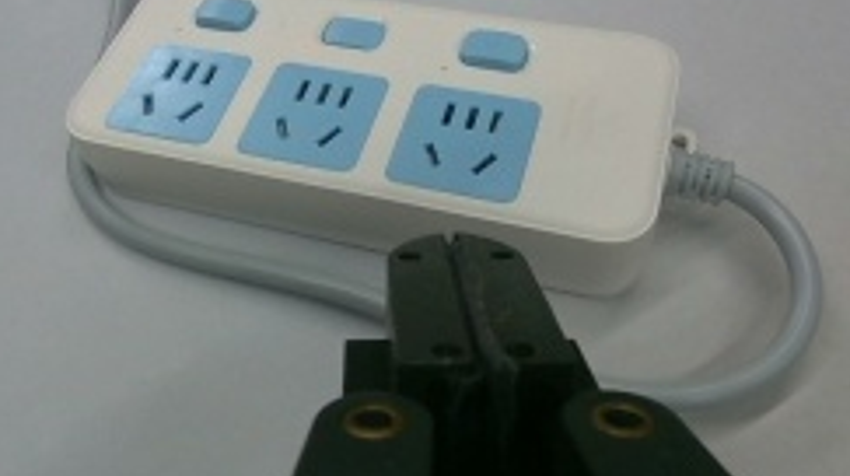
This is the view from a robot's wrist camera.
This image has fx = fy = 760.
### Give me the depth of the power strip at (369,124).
The camera is separated from the power strip at (369,124) by 20 cm.

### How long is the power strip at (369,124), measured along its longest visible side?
The physical length of the power strip at (369,124) comes to roughly 16 cm.

